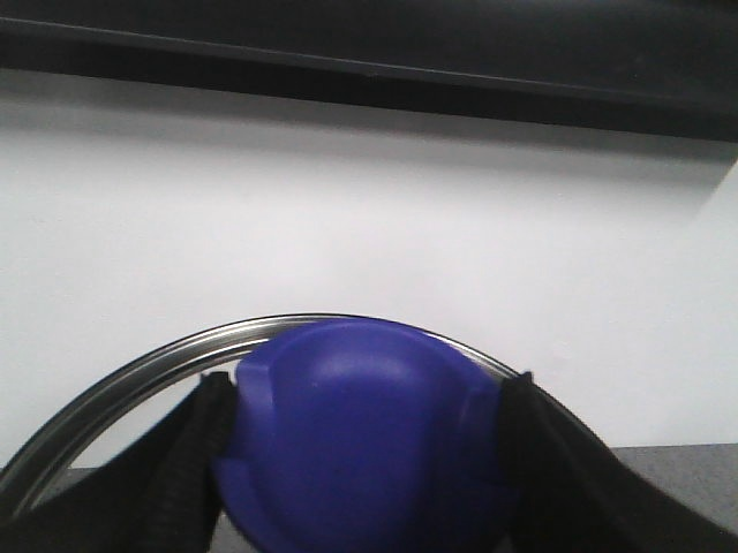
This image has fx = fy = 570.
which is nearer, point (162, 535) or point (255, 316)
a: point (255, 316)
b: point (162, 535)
b

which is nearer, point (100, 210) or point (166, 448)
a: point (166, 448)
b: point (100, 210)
a

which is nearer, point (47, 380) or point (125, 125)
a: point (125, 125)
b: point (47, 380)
a

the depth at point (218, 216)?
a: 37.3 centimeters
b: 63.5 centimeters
a

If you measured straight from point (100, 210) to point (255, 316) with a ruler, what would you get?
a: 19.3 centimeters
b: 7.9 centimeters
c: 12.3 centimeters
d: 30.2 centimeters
c

